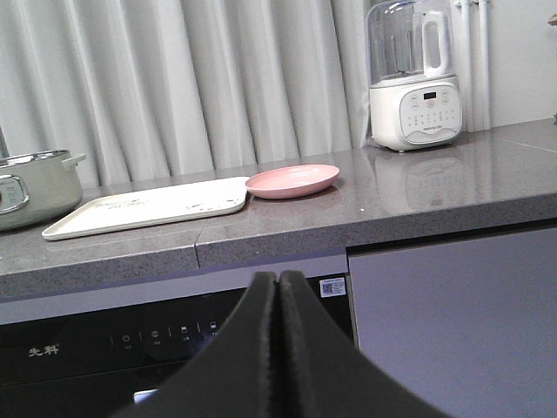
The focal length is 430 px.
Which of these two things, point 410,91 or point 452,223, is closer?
point 452,223

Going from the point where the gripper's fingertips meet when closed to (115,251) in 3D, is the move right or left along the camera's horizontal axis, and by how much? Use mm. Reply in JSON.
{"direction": "left", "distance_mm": 257}

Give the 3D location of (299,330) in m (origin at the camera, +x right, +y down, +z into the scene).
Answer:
(0.004, 0.027, 0.085)

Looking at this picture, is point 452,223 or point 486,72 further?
point 486,72

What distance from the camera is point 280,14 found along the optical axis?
1.187 metres

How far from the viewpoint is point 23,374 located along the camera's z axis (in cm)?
71.9

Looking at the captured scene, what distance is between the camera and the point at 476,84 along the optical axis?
1219 mm

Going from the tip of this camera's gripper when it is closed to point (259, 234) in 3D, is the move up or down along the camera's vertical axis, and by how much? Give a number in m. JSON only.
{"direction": "down", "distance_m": 0.029}

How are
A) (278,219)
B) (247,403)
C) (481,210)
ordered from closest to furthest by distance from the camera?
(247,403)
(481,210)
(278,219)

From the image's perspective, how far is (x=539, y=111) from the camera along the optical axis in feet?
4.103

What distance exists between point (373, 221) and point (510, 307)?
274 mm

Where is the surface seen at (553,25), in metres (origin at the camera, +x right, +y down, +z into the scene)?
(0.733, -0.453, 1.150)

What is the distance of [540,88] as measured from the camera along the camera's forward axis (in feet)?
4.046

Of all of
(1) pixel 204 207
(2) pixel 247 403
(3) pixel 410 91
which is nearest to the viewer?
(2) pixel 247 403

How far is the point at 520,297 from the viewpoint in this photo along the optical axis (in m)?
0.694

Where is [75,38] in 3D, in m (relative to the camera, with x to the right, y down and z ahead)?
(-0.554, -0.430, 1.188)

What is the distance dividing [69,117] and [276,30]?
2.095 ft

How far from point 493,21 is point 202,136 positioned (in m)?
0.862

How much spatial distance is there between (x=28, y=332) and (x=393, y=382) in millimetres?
782

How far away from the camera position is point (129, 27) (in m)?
1.168

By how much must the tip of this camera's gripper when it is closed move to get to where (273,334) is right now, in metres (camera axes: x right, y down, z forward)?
(-0.001, 0.001, -0.025)

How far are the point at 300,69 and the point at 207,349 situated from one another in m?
1.213

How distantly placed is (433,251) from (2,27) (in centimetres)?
126.1

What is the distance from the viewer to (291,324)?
89 mm

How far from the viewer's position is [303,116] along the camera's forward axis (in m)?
1.260

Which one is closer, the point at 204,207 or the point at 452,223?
the point at 452,223

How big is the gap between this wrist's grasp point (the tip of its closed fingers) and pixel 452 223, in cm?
58.9
